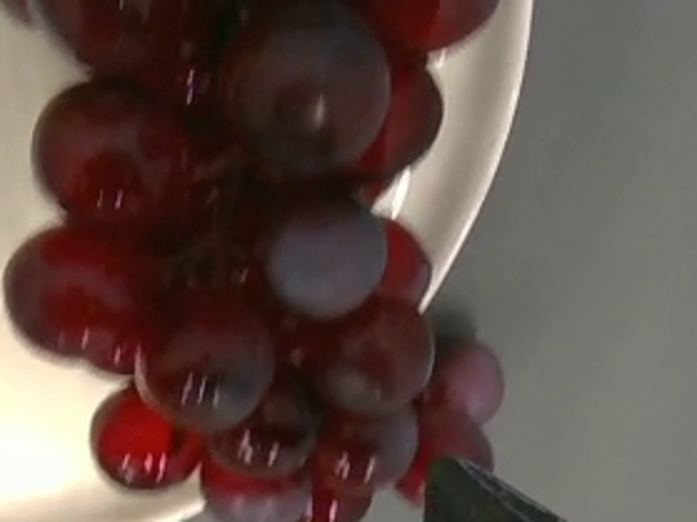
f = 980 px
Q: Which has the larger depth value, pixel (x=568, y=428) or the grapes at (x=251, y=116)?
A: Pixel (x=568, y=428), it's more distant.
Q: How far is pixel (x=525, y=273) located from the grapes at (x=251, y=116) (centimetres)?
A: It comes to 11.5 cm.
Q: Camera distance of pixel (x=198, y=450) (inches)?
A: 6.6 in or so.
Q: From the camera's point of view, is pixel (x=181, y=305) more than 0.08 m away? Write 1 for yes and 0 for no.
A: 1
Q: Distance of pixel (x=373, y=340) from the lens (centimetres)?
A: That's 15.0 cm.
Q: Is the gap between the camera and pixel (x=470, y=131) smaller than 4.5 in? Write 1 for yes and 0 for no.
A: 0
